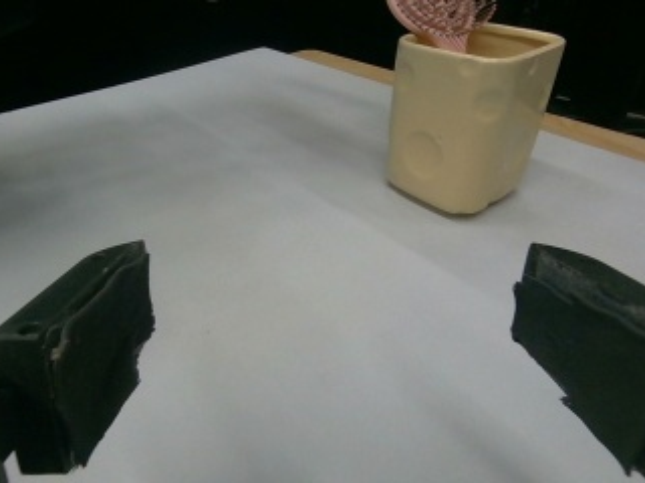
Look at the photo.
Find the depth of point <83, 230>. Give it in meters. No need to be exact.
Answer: 0.31 meters.
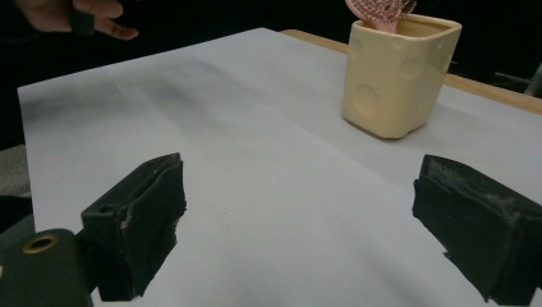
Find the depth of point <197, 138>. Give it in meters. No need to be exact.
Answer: 0.32 meters.
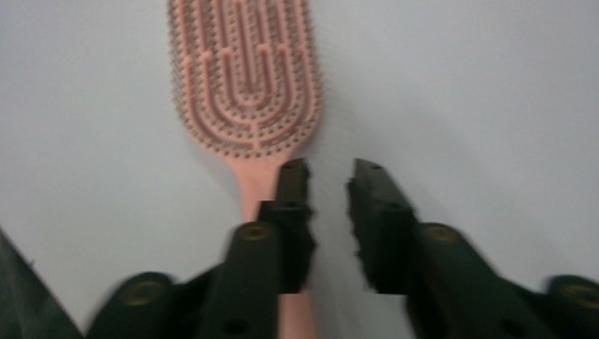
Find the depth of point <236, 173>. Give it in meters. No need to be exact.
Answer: 0.14 meters.
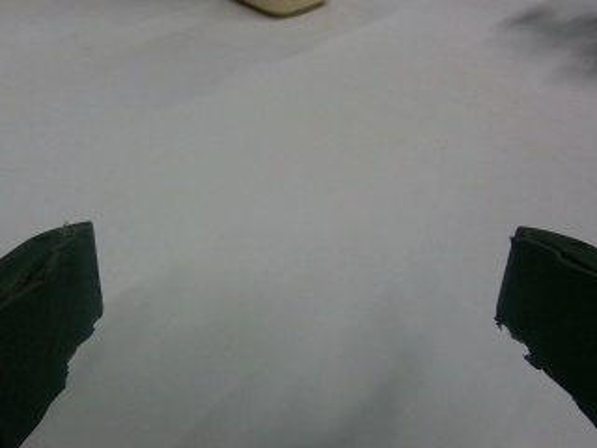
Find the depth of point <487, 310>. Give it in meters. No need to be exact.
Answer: 0.17 meters.
